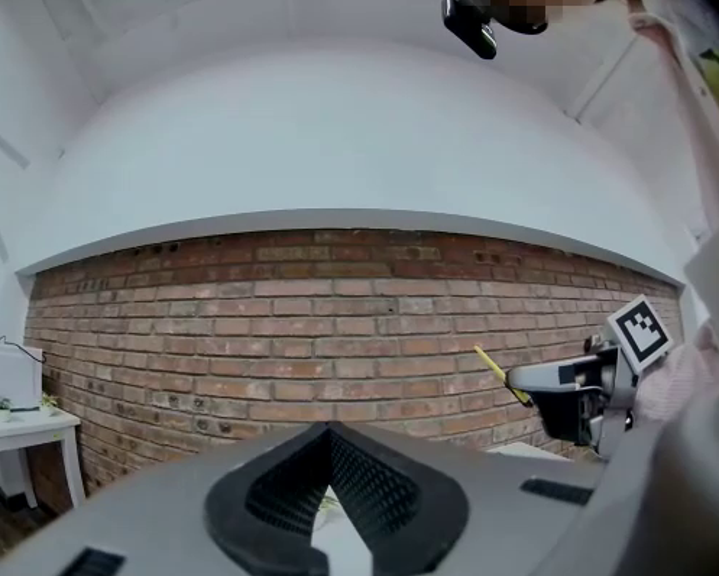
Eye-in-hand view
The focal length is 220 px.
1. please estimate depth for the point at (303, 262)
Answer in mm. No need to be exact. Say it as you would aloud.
six hundred forty-six millimetres
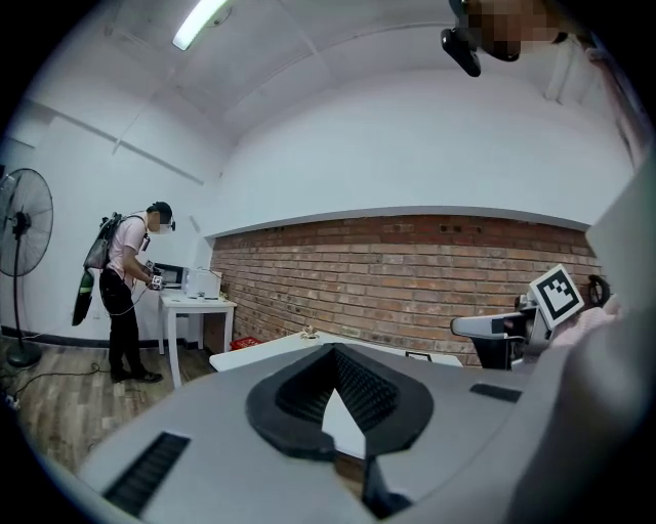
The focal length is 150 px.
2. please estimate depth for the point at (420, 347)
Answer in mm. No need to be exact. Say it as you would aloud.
six hundred twenty-seven millimetres
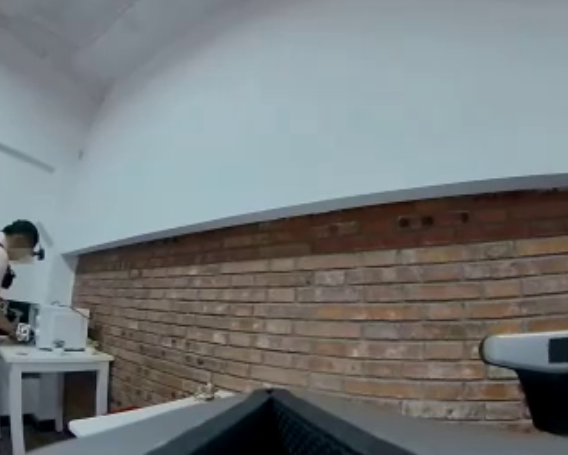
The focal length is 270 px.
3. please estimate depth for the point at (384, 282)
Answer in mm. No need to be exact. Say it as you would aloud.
eight hundred thirty millimetres
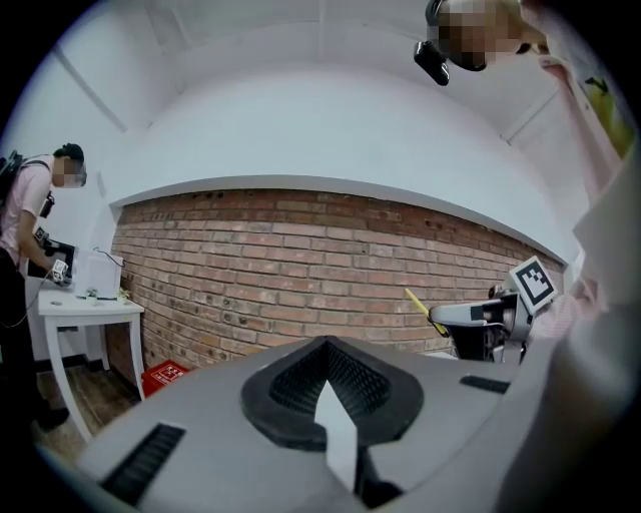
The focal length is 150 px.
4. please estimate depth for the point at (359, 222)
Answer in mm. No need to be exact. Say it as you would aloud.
six hundred fifty-three millimetres
